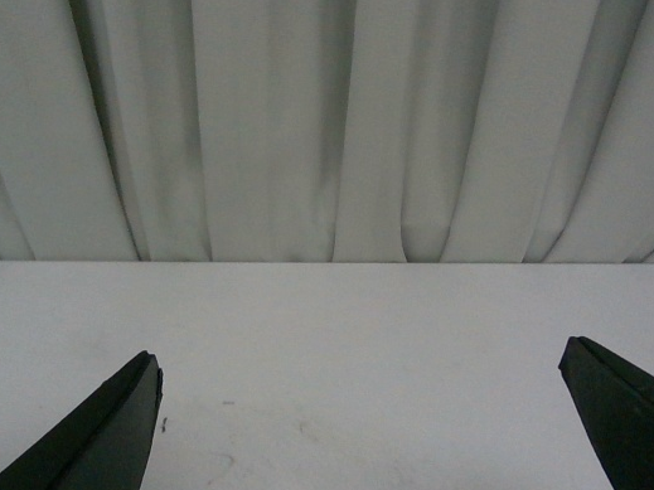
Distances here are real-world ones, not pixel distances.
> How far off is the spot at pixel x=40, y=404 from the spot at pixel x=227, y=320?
approx. 7.2 in
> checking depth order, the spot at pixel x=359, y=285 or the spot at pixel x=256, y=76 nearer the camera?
the spot at pixel x=256, y=76
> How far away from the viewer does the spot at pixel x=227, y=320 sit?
approx. 20.2 in
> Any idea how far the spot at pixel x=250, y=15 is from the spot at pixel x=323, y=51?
approx. 2.7 in
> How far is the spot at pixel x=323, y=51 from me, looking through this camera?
approx. 17.2 in
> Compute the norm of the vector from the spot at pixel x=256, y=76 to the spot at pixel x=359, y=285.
approx. 10.1 in
